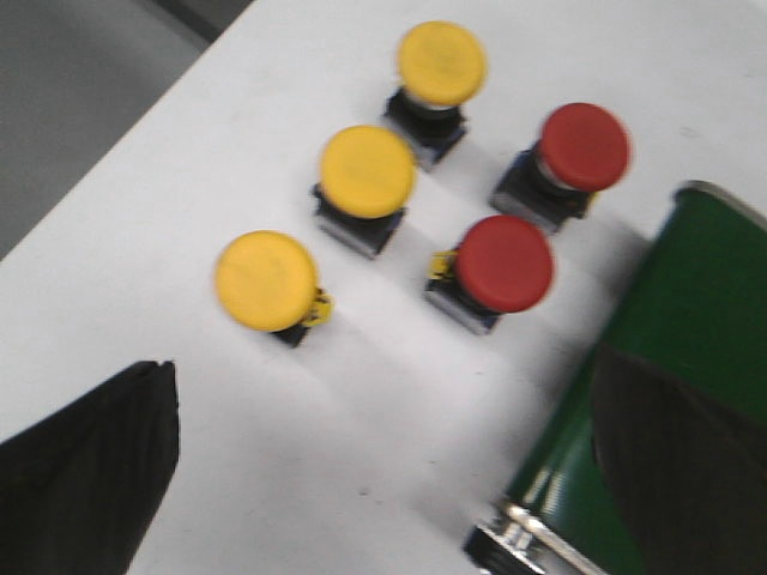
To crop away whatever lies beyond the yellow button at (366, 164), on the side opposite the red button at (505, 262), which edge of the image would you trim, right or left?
left
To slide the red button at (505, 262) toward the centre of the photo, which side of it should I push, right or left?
right
